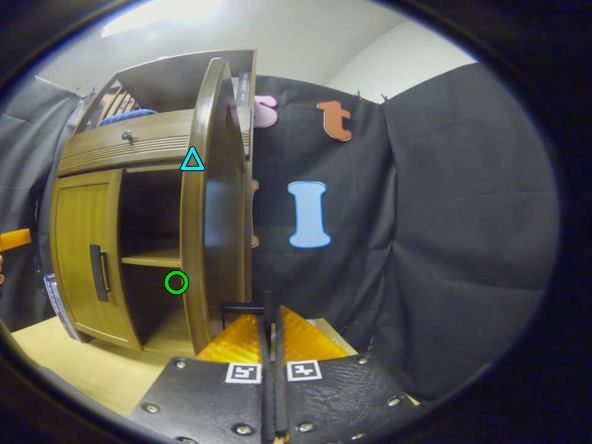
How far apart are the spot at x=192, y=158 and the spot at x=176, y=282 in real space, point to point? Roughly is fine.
roughly 66 cm

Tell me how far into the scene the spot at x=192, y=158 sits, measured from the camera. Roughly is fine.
roughly 8 cm

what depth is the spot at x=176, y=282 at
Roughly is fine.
roughly 56 cm

